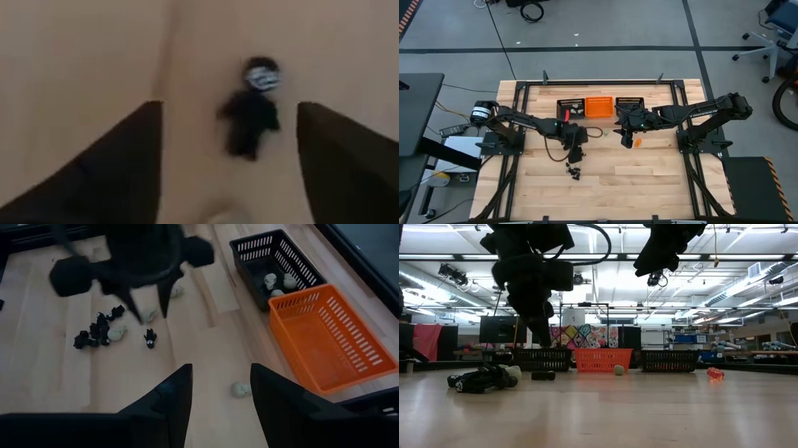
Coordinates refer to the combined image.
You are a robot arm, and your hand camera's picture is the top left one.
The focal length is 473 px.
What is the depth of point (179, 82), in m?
0.162
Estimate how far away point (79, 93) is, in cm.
15.8
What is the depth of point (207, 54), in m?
0.164
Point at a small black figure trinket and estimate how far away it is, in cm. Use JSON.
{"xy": [249, 111], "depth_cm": 15.8}
